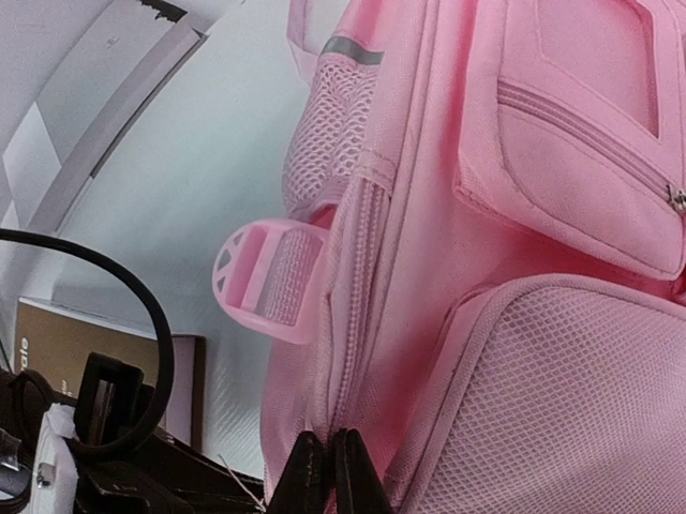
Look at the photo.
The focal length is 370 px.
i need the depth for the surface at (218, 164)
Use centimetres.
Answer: About 27.5 cm.
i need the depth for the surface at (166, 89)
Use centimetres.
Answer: About 31.1 cm.
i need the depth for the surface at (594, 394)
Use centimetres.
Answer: About 9.8 cm.
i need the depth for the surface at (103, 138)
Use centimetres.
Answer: About 30.3 cm.
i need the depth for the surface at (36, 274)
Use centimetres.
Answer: About 32.4 cm.
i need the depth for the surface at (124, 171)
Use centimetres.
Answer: About 30.6 cm.
